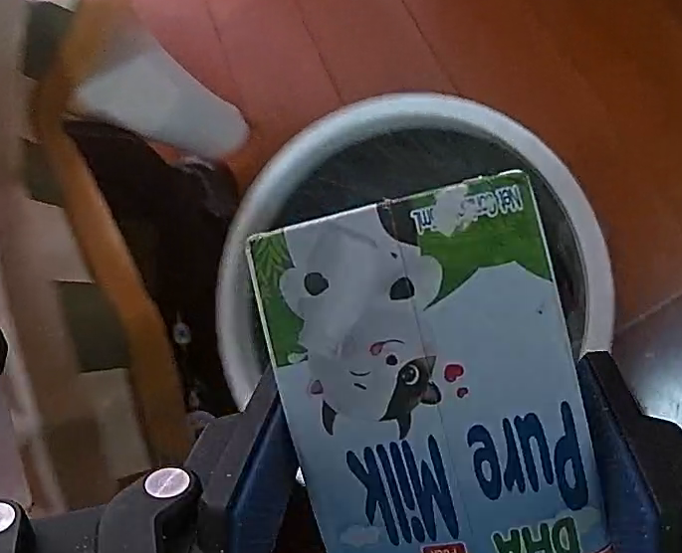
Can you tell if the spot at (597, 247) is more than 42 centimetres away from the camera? no
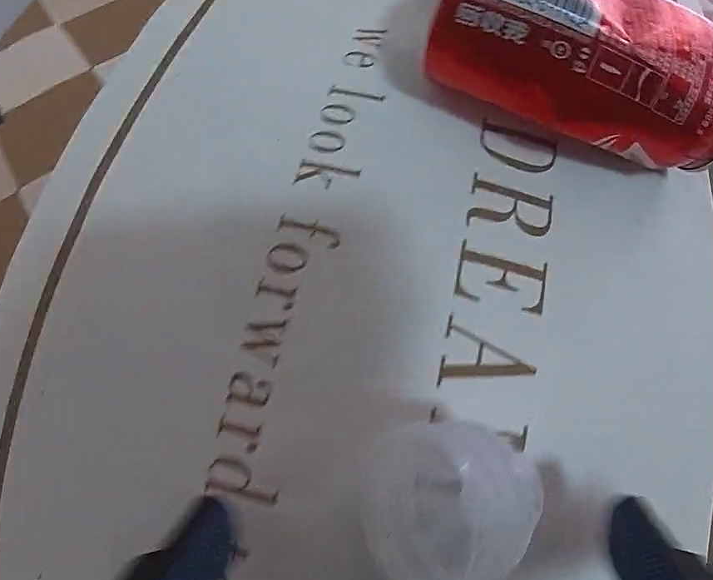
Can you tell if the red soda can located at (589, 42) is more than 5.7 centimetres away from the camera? yes
